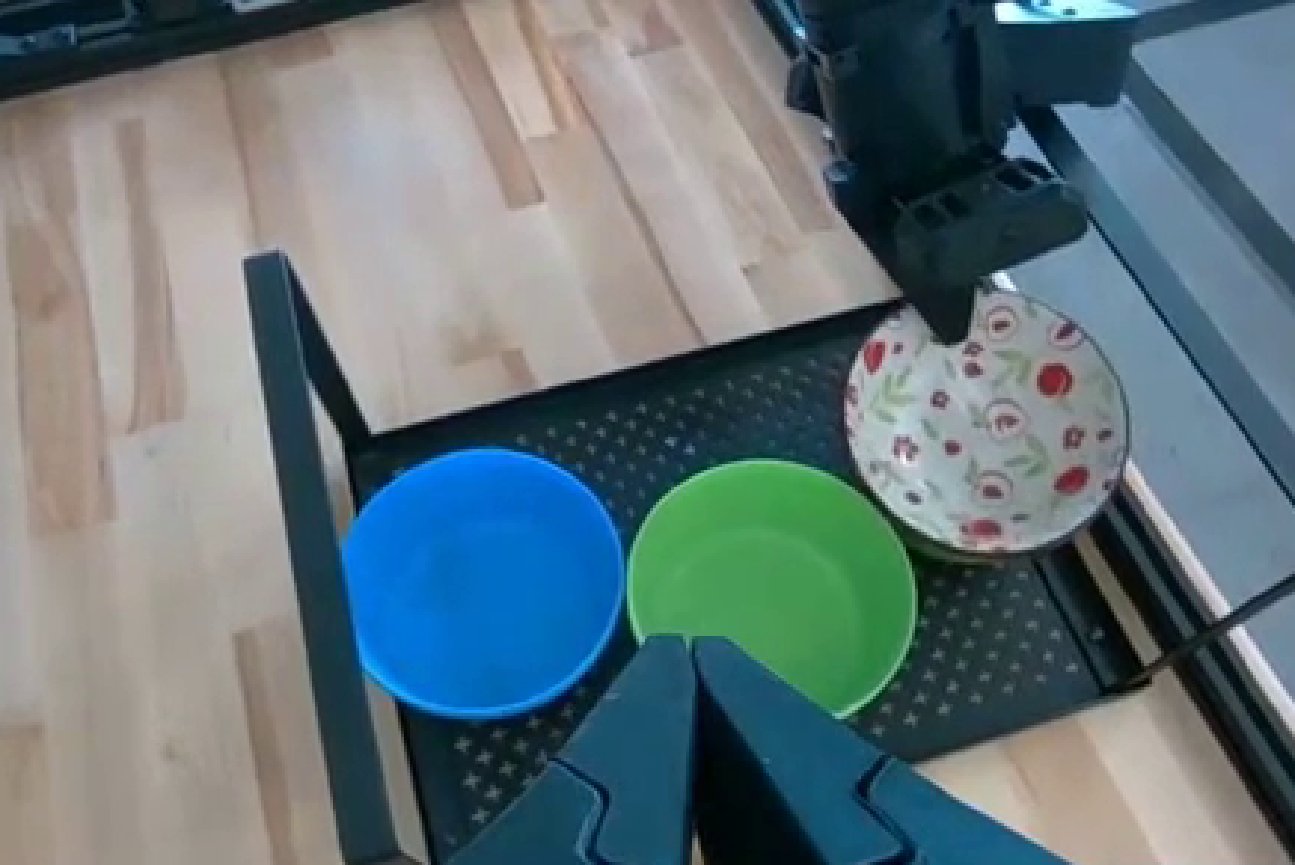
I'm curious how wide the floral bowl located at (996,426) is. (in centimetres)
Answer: 11.6 centimetres
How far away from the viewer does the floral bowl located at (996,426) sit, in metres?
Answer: 0.439 metres
